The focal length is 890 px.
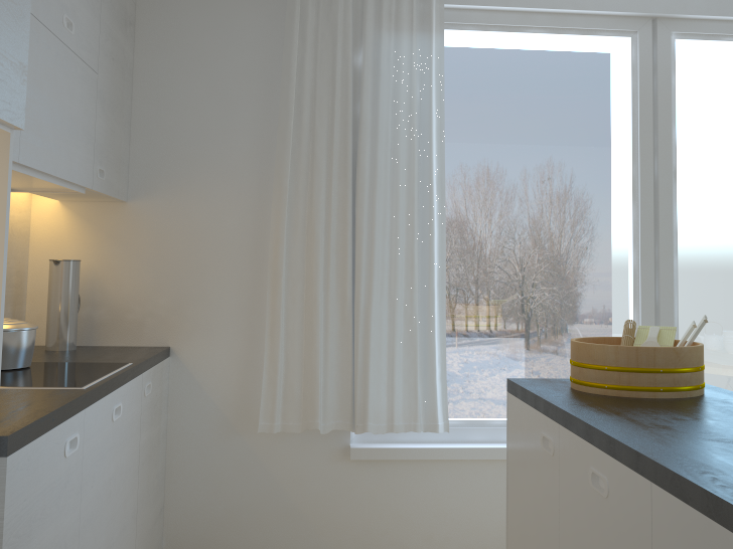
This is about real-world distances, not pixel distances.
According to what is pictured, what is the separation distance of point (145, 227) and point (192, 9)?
3.15 feet

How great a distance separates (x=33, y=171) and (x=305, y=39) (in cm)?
154

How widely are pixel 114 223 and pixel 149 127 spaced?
43cm

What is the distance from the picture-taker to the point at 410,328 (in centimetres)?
374

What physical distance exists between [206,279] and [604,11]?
6.95ft

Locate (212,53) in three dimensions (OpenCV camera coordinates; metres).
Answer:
(-0.66, -0.95, 3.79)

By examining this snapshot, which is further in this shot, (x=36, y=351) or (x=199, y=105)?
(x=199, y=105)

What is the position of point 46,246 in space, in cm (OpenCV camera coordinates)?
(-133, -12, 375)

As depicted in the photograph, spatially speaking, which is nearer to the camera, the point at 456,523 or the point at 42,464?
the point at 42,464

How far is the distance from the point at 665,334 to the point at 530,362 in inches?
49.9

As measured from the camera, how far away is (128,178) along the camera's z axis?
377 centimetres

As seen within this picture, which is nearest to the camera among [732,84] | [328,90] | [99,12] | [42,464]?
[42,464]

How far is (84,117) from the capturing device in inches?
119

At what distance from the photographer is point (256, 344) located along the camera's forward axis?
150 inches

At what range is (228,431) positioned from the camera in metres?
3.80

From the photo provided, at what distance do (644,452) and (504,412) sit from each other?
2.30m

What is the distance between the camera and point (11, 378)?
8.65 ft

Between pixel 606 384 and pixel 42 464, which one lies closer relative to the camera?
pixel 42 464

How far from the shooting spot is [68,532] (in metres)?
2.29

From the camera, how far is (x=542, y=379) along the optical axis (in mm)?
2813

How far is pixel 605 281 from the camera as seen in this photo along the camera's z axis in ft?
13.1

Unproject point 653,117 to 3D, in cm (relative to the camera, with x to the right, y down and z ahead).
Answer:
(133, -72, 402)

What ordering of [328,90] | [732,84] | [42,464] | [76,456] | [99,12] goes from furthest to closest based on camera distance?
[732,84]
[328,90]
[99,12]
[76,456]
[42,464]
